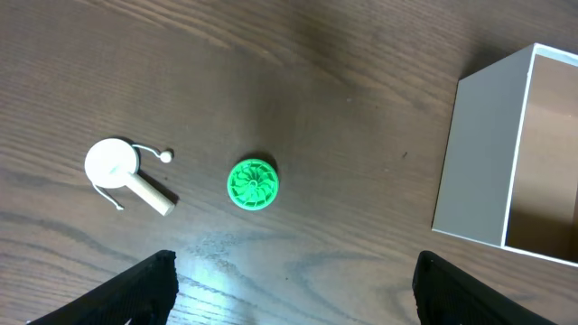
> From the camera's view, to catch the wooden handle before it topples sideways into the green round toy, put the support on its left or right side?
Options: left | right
right
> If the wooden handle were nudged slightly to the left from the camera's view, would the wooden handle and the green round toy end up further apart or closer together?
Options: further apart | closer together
further apart
